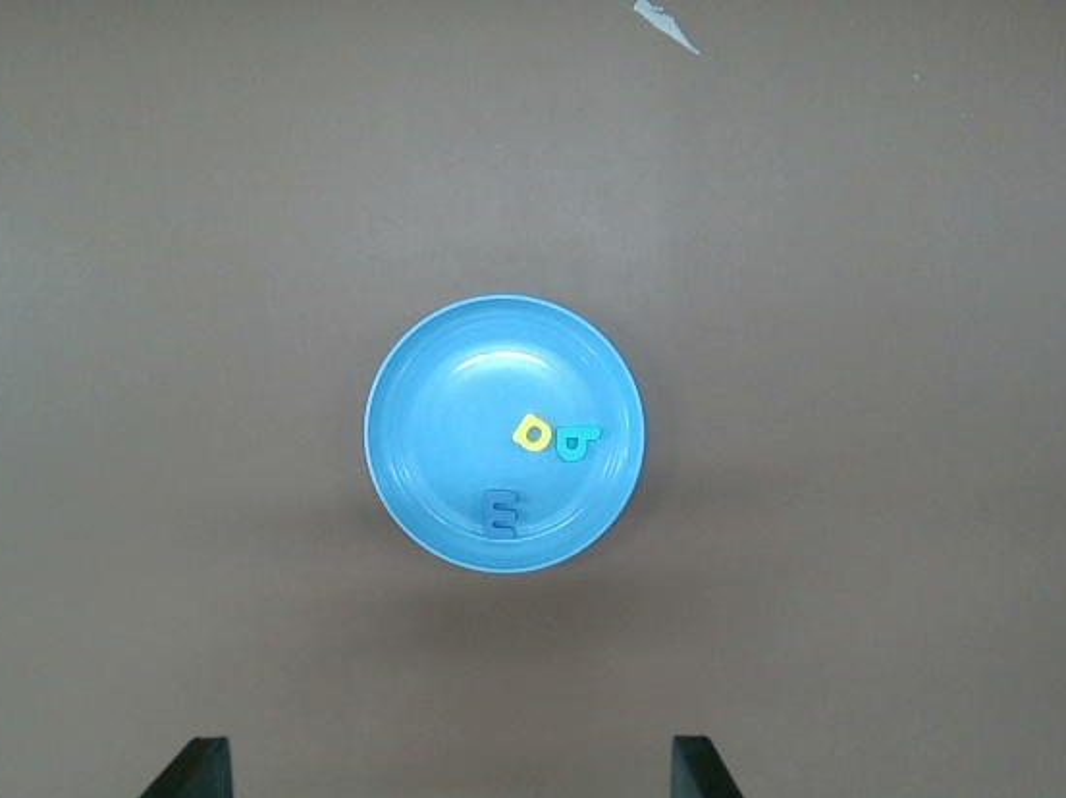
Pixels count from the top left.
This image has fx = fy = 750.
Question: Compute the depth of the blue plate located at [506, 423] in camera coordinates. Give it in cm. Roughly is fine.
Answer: 54

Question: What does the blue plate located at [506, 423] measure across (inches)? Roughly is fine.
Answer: 8

